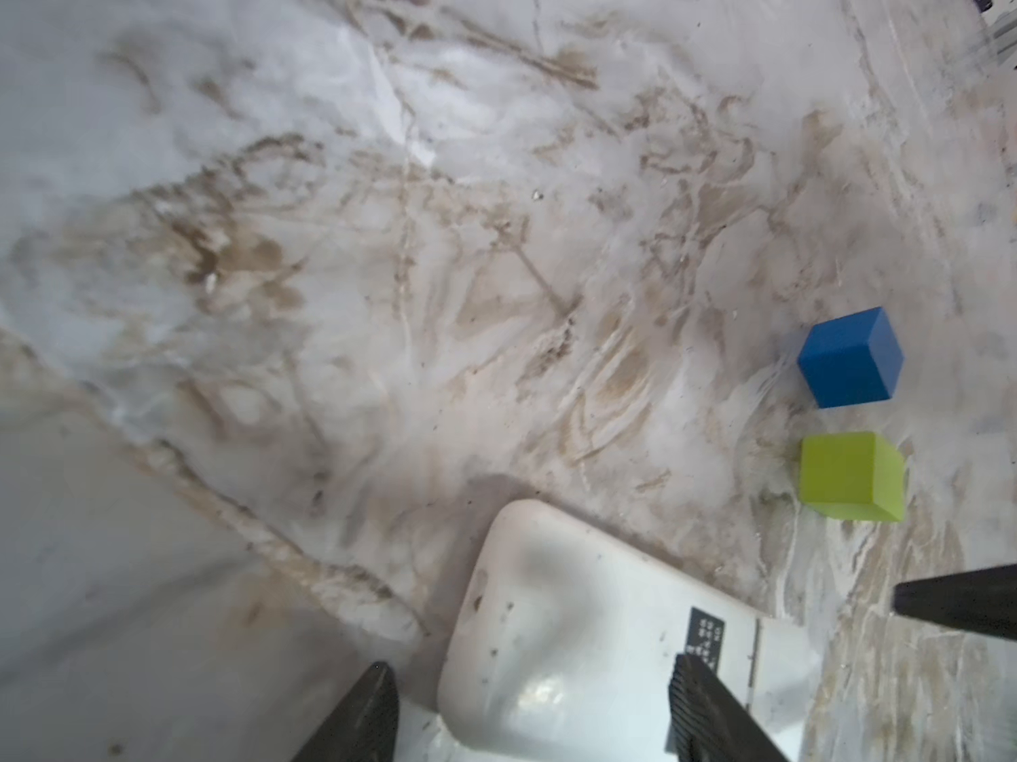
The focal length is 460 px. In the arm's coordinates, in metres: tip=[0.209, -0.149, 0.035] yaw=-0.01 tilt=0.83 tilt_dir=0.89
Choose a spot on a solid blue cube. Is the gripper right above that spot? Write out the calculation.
Solid blue cube: at (851, 356)
Going straight down, the gripper lands at: (504, 676)
Offset right in the image: about 0.174 m
Offset up in the image: about 0.095 m
Image right, in the arm's axes = (cos(yaw), sin(yaw)) = (cos(-0.01), sin(-0.01)) = (1.000, -0.010)
Image up, in the arm's axes = (-sin(yaw), cos(yaw)) = (0.010, 1.000)
Move = offset right * image right + offset up * image up = 0.174 * (1.000, -0.010) + 0.095 * (0.010, 1.000) = (0.175, 0.093) m
New position = tip + move = (0.209, -0.149) + (0.175, 0.093) = (0.384, -0.056) m
Length of the move = sqrt(0.175^2 + 0.093^2) = 0.198 m
Lined up (within 0.02 m)? 0.198 >= 0.02, so no
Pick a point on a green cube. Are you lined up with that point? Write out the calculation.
Green cube: at (851, 466)
Going straight down, the gripper lands at: (504, 676)
Offset right in the image: about 0.169 m
Offset up in the image: about 0.049 m
Image right, in the arm's axes = (cos(yaw), sin(yaw)) = (cos(-0.01), sin(-0.01)) = (1.000, -0.010)
Image up, in the arm's axes = (-sin(yaw), cos(yaw)) = (0.010, 1.000)
Move = offset right * image right + offset up * image up = 0.169 * (1.000, -0.010) + 0.049 * (0.010, 1.000) = (0.169, 0.047) m
New position = tip + move = (0.209, -0.149) + (0.169, 0.047) = (0.378, -0.102) m
Length of the move = sqrt(0.169^2 + 0.047^2) = 0.175 m
Lined up (within 0.02 m)? 0.175 >= 0.02, so no
